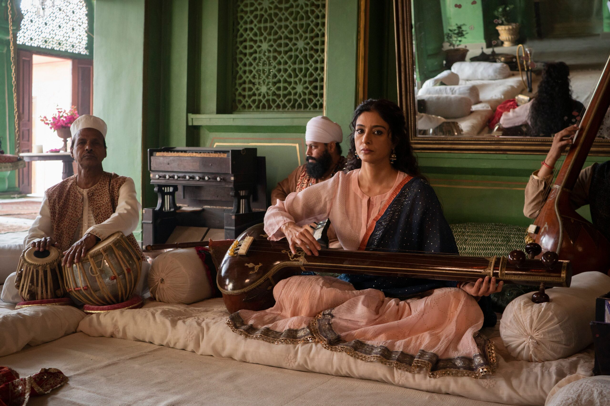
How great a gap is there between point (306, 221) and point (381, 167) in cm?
50

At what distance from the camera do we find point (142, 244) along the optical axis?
5.42 metres

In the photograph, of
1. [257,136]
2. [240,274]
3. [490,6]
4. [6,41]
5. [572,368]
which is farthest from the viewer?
[6,41]

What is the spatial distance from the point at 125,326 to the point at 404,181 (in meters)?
1.60

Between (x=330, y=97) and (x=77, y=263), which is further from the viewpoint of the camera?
(x=330, y=97)

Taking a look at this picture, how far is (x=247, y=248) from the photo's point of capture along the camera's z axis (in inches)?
113

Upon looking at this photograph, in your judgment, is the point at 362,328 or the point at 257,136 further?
the point at 257,136

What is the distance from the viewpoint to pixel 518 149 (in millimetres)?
4230

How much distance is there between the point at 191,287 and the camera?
332cm

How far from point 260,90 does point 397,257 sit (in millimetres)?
3390

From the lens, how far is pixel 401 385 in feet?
7.38

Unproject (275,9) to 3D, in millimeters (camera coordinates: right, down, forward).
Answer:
(-278, -1843, 5414)

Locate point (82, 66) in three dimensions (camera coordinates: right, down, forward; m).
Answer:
(-4.59, -2.83, 11.72)

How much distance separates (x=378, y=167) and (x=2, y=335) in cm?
196

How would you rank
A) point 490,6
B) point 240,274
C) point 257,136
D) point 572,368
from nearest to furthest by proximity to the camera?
point 572,368 → point 240,274 → point 490,6 → point 257,136

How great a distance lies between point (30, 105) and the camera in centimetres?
1106

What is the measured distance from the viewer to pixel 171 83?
5738 millimetres

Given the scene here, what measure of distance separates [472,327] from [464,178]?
2.40m

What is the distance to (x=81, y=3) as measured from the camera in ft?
33.9

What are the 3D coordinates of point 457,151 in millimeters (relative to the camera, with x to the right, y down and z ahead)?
(1198, -401, 4453)

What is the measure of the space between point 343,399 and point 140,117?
4177 millimetres

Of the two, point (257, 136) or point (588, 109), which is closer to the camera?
point (588, 109)

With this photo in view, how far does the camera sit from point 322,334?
2.46m
